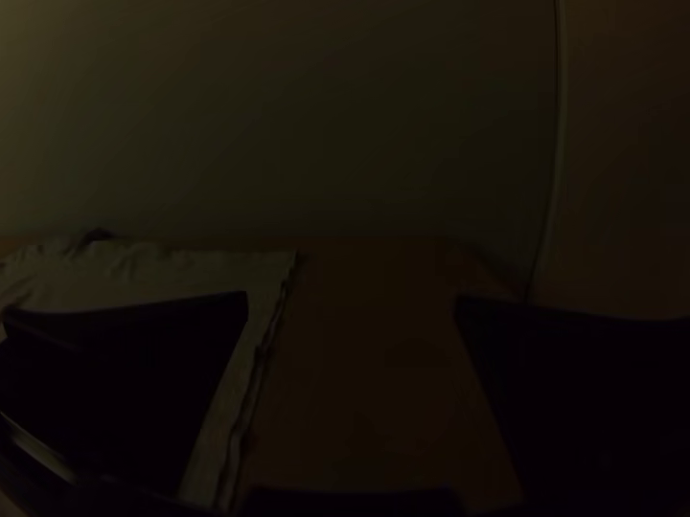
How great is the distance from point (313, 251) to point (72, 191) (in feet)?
1.870

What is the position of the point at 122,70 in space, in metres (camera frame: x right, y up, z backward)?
(-0.443, 0.350, -0.455)

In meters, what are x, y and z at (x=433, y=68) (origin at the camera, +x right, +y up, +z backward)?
(0.162, 0.342, -0.511)

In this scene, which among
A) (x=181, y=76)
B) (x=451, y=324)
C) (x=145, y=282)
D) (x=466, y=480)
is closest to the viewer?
(x=466, y=480)

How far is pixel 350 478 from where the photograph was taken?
7.09 inches

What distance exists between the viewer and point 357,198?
59.7 centimetres

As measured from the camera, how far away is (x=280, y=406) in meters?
0.237

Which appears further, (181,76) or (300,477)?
(181,76)

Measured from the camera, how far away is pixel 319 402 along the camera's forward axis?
0.796 ft

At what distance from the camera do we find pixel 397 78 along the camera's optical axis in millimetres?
515

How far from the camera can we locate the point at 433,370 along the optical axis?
27.3cm

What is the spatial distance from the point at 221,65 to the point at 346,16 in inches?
9.40

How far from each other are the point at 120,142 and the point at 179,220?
0.208m

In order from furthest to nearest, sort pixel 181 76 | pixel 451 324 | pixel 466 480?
pixel 181 76 → pixel 451 324 → pixel 466 480

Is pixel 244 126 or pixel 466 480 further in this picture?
pixel 244 126

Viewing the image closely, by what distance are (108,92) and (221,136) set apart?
28.1cm

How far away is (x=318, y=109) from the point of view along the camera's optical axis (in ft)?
1.727

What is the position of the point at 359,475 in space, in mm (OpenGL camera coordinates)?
(9, -144, -182)

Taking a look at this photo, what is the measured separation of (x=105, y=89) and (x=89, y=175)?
0.605 ft

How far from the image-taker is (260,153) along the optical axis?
549 mm

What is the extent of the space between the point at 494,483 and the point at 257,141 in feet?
1.891

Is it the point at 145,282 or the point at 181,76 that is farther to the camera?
the point at 181,76

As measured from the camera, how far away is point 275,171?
0.564 metres
